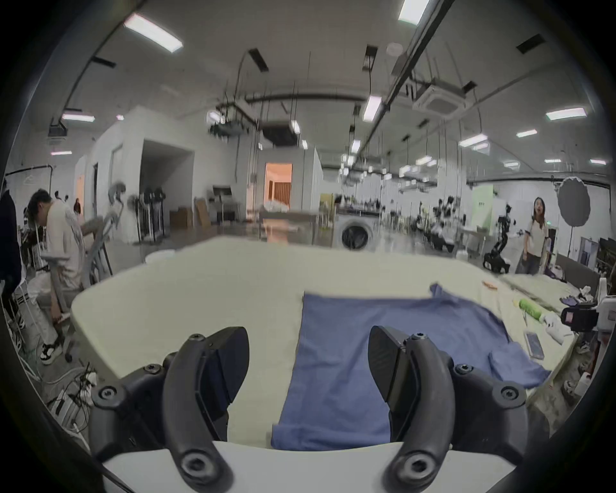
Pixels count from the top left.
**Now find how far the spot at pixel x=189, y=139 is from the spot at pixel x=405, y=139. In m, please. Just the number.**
9.587

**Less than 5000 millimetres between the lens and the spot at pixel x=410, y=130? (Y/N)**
N

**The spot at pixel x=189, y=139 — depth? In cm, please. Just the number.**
403.4

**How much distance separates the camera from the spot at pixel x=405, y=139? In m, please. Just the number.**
7.543

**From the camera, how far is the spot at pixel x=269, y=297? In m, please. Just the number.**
0.556

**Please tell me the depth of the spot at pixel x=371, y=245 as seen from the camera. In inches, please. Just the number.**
92.2

